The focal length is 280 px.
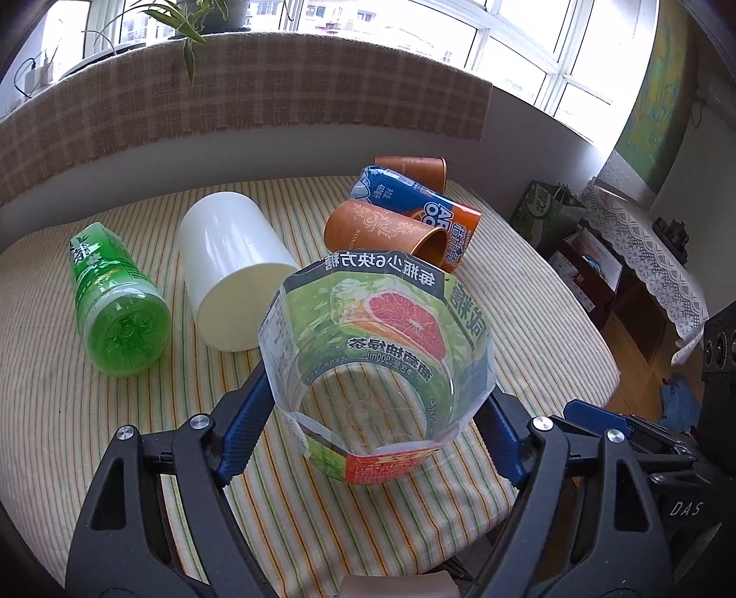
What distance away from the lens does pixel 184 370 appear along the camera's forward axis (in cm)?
15.3

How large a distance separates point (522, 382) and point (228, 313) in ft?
0.739

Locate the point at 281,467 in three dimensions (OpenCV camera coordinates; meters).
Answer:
(-0.049, 0.099, 0.132)

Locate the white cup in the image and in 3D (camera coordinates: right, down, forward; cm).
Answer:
(230, 272), at (-6.8, -1.0, 12.7)

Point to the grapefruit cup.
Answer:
(377, 364)

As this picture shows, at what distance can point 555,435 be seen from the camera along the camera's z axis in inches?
2.46

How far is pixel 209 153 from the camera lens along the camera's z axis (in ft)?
0.974

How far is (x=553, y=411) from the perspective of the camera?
189 millimetres

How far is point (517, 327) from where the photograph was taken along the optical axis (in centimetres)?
24.8

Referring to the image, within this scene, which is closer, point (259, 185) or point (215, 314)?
point (215, 314)

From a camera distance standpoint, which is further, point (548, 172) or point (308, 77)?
point (548, 172)

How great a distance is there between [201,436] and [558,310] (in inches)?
13.82

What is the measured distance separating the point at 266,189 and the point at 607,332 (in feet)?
2.865

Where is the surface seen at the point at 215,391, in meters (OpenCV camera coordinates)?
(-0.096, 0.063, 0.151)

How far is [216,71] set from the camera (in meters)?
0.220

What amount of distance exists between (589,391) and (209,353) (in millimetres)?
342

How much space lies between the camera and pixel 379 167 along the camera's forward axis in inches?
10.25

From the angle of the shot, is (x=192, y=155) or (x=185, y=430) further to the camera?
(x=192, y=155)

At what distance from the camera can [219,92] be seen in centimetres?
24.3
